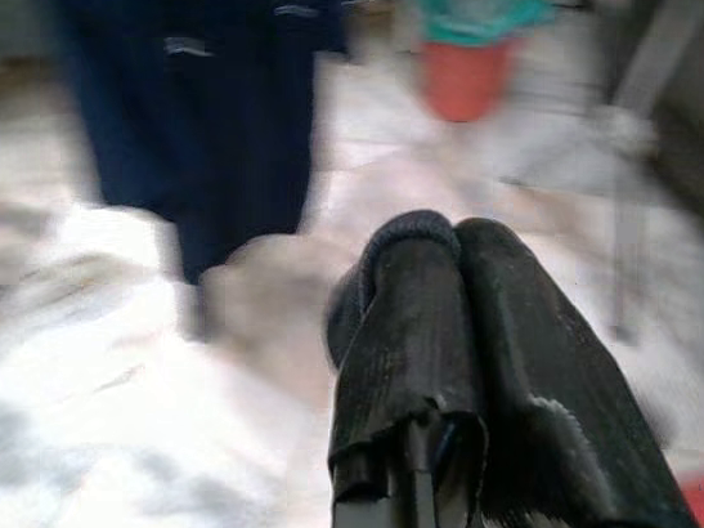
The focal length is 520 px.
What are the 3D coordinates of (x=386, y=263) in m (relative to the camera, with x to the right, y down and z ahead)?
(0.005, 0.000, 0.078)

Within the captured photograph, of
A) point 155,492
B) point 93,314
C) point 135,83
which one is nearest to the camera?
point 135,83

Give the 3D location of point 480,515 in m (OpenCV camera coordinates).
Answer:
(0.017, 0.033, 0.067)

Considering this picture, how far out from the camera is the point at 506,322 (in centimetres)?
6.3

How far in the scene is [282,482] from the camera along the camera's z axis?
2.571ft

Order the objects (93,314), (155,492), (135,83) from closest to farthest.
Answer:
(135,83), (155,492), (93,314)

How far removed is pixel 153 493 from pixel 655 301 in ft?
3.030

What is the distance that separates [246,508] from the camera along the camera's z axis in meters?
0.762

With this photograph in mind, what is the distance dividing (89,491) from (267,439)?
0.262 m

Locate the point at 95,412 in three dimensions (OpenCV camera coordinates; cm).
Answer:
(-41.0, 23.8, 84.8)

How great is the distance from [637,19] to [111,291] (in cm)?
104.0

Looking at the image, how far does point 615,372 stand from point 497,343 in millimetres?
16

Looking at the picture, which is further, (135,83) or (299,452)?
(299,452)

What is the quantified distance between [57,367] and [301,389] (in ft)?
1.366

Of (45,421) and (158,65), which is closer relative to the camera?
(158,65)

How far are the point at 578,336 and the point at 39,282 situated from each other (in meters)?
1.129

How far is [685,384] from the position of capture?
2.846 ft

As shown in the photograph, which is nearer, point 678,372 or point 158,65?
point 158,65

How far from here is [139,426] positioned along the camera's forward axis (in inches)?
32.86

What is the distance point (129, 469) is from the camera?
796 mm

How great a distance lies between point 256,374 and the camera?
886 mm

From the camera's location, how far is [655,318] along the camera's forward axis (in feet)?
3.096

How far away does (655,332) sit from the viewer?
3.037ft
